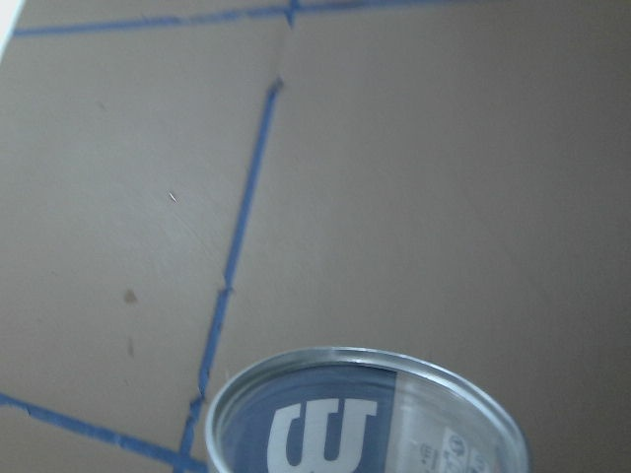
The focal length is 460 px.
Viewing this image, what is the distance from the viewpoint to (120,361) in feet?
1.257

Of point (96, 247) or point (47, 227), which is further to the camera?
point (47, 227)

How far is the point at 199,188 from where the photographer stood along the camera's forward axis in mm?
413

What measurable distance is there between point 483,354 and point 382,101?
0.701ft

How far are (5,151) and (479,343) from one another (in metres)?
0.537

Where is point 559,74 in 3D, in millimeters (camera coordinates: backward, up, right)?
(-338, 122, 180)

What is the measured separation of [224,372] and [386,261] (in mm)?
150

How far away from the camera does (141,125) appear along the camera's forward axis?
0.462 meters

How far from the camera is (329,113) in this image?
39.3 centimetres

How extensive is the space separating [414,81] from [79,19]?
428 millimetres

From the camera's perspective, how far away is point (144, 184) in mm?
436

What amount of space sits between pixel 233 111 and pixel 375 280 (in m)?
0.214

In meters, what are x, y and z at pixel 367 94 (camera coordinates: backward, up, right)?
(-0.387, 0.123, 0.043)

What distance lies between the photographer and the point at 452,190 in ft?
1.106

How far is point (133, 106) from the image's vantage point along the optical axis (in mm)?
474

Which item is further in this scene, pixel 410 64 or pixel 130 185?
pixel 130 185

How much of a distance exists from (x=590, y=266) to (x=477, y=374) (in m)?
0.100

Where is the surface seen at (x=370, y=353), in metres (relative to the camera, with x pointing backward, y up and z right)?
(-0.158, -0.039, 0.019)

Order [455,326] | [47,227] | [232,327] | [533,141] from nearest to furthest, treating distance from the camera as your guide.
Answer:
1. [455,326]
2. [533,141]
3. [232,327]
4. [47,227]

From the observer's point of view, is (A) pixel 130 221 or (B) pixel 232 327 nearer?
(B) pixel 232 327

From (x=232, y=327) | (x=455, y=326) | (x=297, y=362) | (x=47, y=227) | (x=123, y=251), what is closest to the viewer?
(x=297, y=362)

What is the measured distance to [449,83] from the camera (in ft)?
1.197

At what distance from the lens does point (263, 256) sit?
37.1 cm
